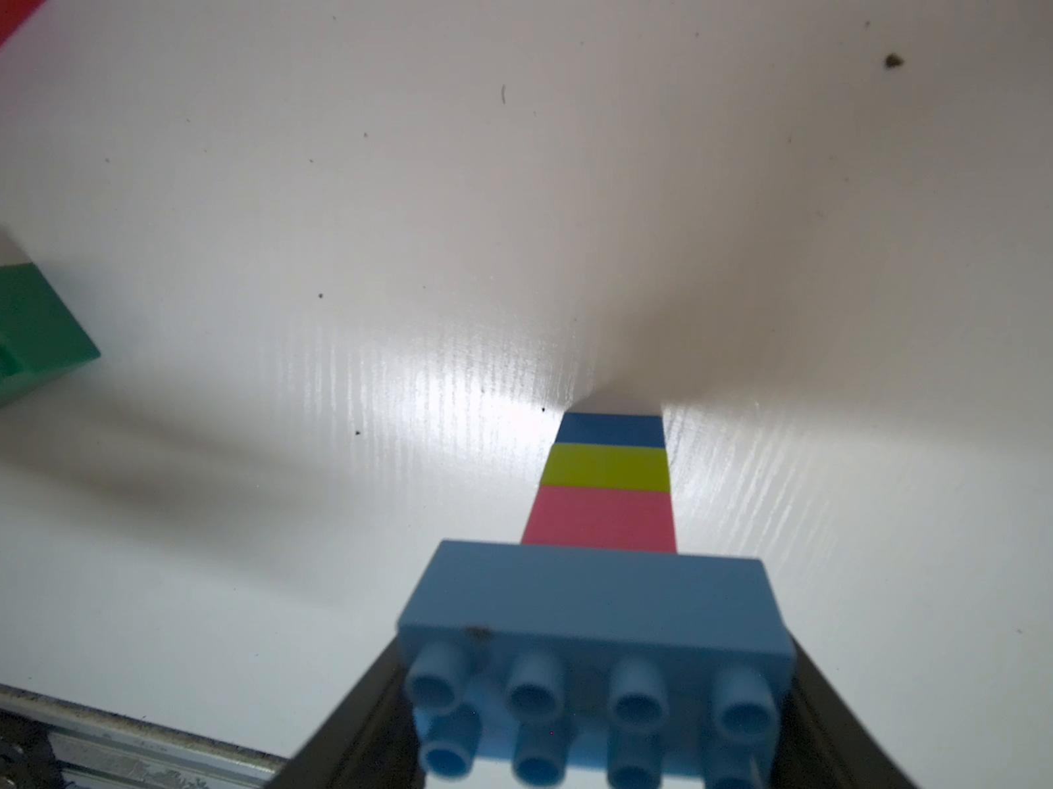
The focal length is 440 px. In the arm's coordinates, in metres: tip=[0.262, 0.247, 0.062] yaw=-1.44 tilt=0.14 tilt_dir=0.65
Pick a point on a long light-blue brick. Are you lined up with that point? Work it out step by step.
Long light-blue brick: pixel (593, 607)
Spot straight below the gripper: (584, 640)
Gap right in the image: about 0.003 m
Gap up in the image: about 0.030 m
Image right, in the arm's axes = (cos(yaw), sin(yaw)) = (cos(-1.44), sin(-1.44)) = (0.130, -0.991)
Image up, in the arm's axes = (-sin(yaw), cos(yaw)) = (0.991, 0.130)
Move = gap right * image right + gap up * image up = 0.003 * (0.130, -0.991) + 0.030 * (0.991, 0.130) = (0.030, 0.001) m
Goal = tip + move = (0.262, 0.247) + (0.030, 0.001) = (0.292, 0.248) m
Distance to move = sqrt(0.030^2 + 0.001^2) = 0.030 m
Lined up (within 0.02 m)? 0.030 >= 0.02, so no
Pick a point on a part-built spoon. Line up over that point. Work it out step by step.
Part-built spoon: pixel (604, 479)
Spot straight below the gripper: (584, 640)
Gap right in the image: about 0.003 m
Gap up in the image: about 0.025 m
Image right, in the arm's axes = (cos(yaw), sin(yaw)) = (cos(-1.44), sin(-1.44)) = (0.130, -0.991)
Image up, in the arm's axes = (-sin(yaw), cos(yaw)) = (0.991, 0.130)
Move = gap right * image right + gap up * image up = 0.003 * (0.130, -0.991) + 0.025 * (0.991, 0.130) = (0.025, 0.000) m
Goal = tip + move = (0.262, 0.247) + (0.025, 0.000) = (0.287, 0.247) m
Distance to move = sqrt(0.025^2 + 0.000^2) = 0.025 m
Lined up before moving (within 0.02 m)? 0.025 >= 0.02, so no
